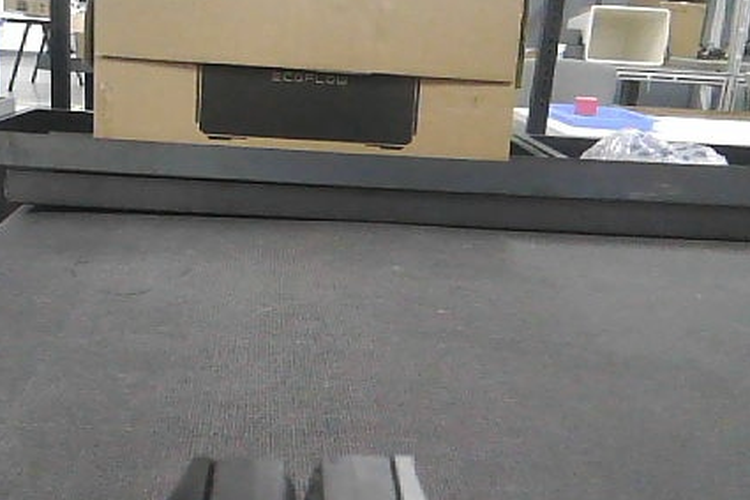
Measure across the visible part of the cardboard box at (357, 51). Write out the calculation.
Real size ~ 45.2 cm
Edges: (92, 34), (518, 62)
Size in pixels = sqrt((518 - 92)**2 + (62 - 34)**2) = 427 px
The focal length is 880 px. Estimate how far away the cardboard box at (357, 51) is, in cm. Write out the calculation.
Distance from the camera = focal length * real size / size in pixels = 880 * 45.2 / 427 = 93.2 cm
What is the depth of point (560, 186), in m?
0.943
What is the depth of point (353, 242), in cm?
88.1
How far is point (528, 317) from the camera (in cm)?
70.4
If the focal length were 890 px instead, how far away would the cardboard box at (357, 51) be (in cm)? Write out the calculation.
Distance from the camera = focal length * real size / size in pixels = 890 * 45.2 / 427 = 94.2 cm
